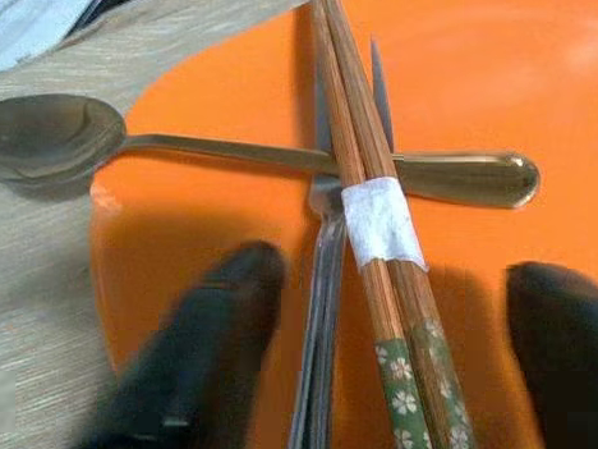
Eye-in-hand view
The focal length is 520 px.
Which one is closer to the lens, pixel 530,357 or the grey metal fork at pixel 323,303, in this image?
Answer: pixel 530,357
Are the camera and the steel spoon at pixel 127,141 separated by more than 0.1 m? Answer yes or no.
Answer: yes
What distance is pixel 81,36 from the camera at? (Unit: metres) Digits only.
Answer: 0.276
Determine whether pixel 170,159 or pixel 460,186 is closer to the camera.
Answer: pixel 460,186
